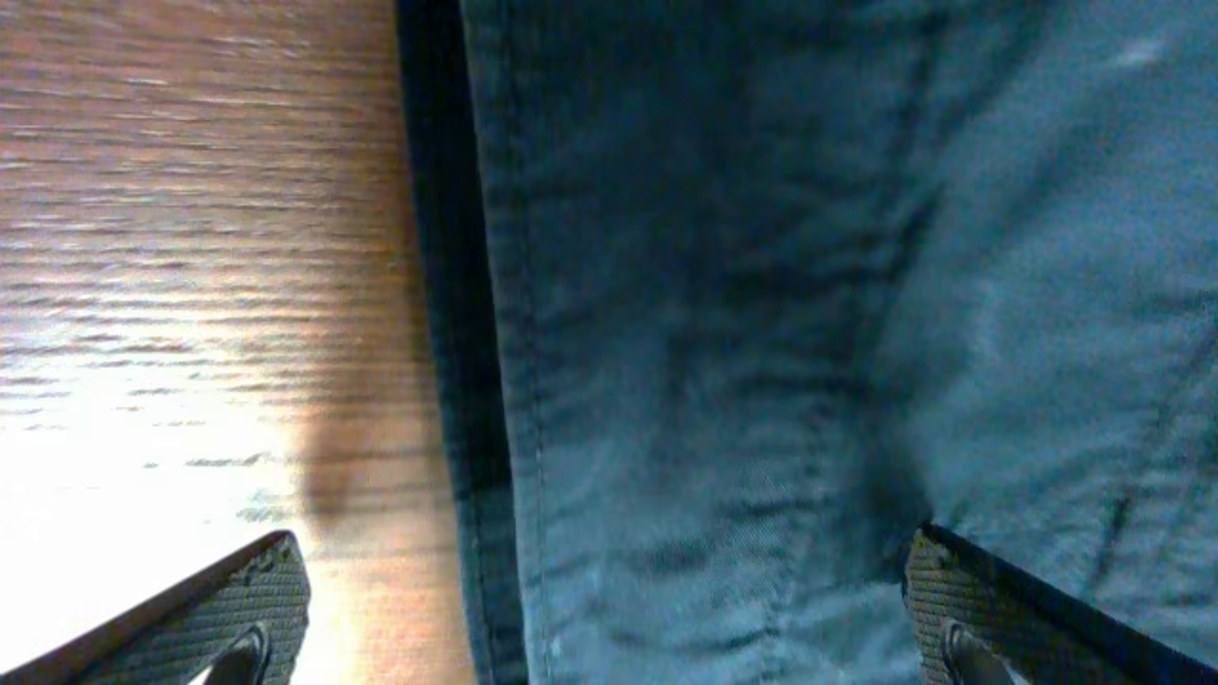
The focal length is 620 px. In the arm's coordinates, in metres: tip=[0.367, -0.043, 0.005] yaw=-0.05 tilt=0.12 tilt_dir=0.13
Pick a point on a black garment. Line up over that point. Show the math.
Black garment: pixel (819, 221)
Going straight down, the gripper lands at: (596, 502)
Offset right in the image ≈ 0.035 m
Offset up in the image ≈ 0.048 m
Image right, in the arm's axes = (cos(yaw), sin(yaw)) = (cos(-0.05), sin(-0.05)) = (0.999, -0.050)
Image up, in the arm's axes = (-sin(yaw), cos(yaw)) = (0.050, 0.999)
Move = offset right × image right + offset up × image up = 0.035 × (0.999, -0.050) + 0.048 × (0.050, 0.999) = (0.037, 0.046) m
New position = tip + move = (0.367, -0.043) + (0.037, 0.046) = (0.404, 0.003) m
Length of the move = √(0.037² + 0.046²) = 0.059 m
Lined up before the move (within 0.02 m)? 0.059 ≥ 0.02, so no
